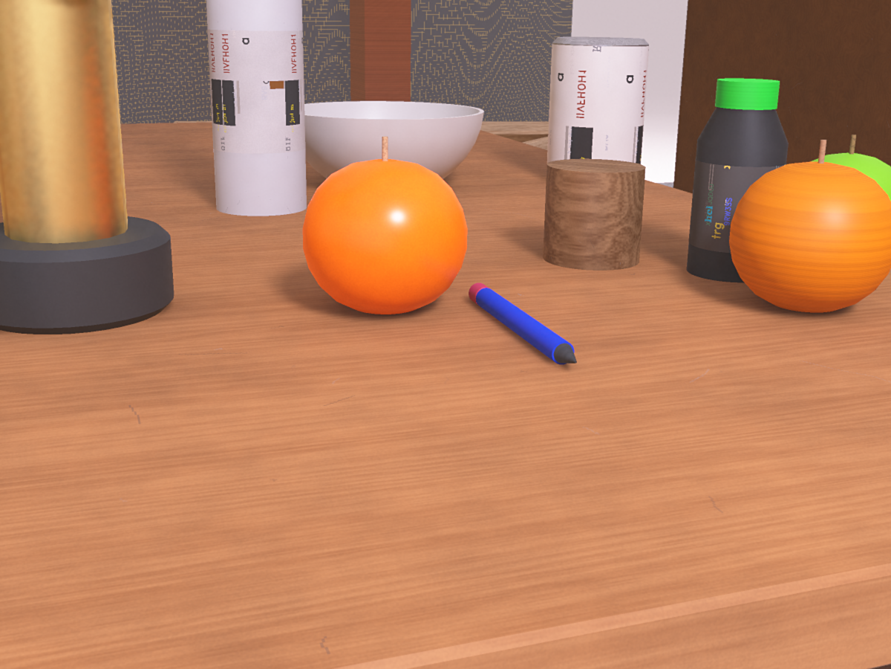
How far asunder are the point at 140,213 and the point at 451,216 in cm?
31.4

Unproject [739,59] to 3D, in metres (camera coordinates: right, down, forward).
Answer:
(0.363, -0.339, 1.303)

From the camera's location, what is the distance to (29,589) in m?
0.24

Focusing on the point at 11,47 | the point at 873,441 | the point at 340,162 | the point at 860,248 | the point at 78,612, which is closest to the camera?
the point at 78,612

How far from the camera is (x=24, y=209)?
1.416 ft

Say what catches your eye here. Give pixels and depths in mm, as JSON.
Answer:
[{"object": "can", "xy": [597, 98], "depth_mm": 790}, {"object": "pen", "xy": [523, 325], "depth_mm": 429}]

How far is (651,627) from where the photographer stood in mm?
239

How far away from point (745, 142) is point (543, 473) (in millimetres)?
271

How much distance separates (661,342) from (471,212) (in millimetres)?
292

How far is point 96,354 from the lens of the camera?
16.08 inches

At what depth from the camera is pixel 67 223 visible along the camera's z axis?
43.4 cm

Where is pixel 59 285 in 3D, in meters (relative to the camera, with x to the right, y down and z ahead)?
(-0.155, -0.020, 0.422)

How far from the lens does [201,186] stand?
0.79 m

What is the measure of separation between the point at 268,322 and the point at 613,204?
0.644 feet

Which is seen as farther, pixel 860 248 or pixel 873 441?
pixel 860 248

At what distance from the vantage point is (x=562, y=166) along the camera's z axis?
55.6 centimetres

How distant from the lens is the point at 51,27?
16.20 inches

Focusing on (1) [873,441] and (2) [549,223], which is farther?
(2) [549,223]
